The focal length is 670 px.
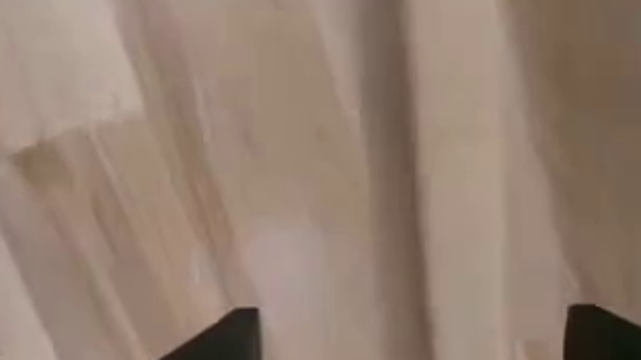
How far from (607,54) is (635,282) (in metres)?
0.062

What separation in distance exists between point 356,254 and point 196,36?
0.066 meters

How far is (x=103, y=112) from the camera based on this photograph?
161 mm

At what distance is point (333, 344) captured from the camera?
0.571 ft

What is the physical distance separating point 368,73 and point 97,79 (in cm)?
6.4

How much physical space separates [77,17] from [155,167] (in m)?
0.038

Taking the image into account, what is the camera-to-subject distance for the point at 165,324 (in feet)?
0.561

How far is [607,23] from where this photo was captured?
0.530 ft

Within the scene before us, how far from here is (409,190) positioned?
16.7 cm

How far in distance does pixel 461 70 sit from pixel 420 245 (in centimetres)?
4.5

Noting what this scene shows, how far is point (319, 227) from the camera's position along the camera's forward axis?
16.8cm

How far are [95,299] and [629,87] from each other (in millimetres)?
145

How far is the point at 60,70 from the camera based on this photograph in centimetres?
15.9

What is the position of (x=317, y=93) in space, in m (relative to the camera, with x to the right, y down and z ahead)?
(0.000, -0.021, 0.162)

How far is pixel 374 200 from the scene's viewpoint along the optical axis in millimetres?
167

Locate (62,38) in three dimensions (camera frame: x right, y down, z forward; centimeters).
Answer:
(-5.9, -3.2, 15.8)

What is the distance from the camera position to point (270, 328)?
0.173 meters

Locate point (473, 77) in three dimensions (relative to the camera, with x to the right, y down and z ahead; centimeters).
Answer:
(3.8, -2.5, 16.3)
